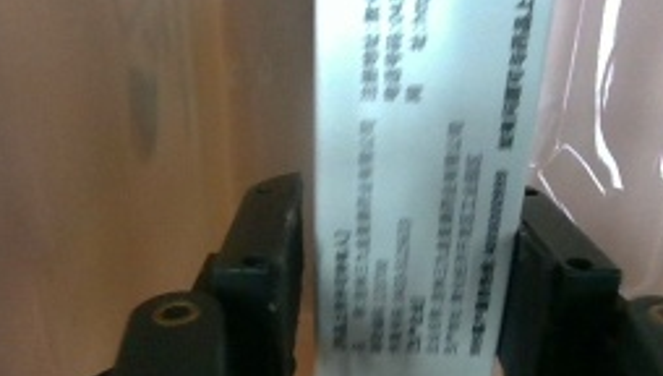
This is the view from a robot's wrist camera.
camera range to point column 585, row 369: 75 millimetres.
point column 220, row 176 camera depth: 169 millimetres.
sensor-to-point column 585, row 124 distance: 164 millimetres.
range point column 552, row 121 to point column 585, row 124: 10 millimetres.
proximity winner point column 231, row 280 vs point column 643, row 171: Point column 231, row 280.
point column 552, row 121 depth from viewpoint: 164 millimetres.
point column 191, row 212 camera distance: 174 millimetres.
